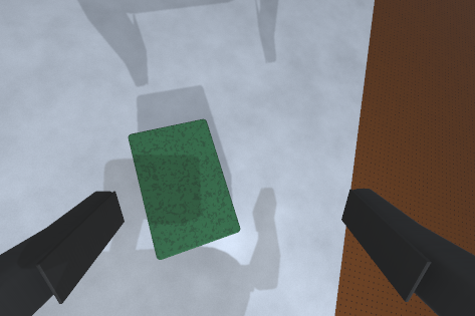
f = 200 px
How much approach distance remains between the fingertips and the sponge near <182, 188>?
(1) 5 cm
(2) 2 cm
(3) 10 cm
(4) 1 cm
1

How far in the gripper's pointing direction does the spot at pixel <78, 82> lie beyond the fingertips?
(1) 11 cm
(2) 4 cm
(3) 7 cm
1

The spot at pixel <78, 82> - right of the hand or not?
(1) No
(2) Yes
1

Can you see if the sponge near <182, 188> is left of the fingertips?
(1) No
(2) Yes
2

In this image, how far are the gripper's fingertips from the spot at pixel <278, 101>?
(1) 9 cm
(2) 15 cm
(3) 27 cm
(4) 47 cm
2

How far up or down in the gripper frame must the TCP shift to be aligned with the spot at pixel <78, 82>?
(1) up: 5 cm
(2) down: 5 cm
1

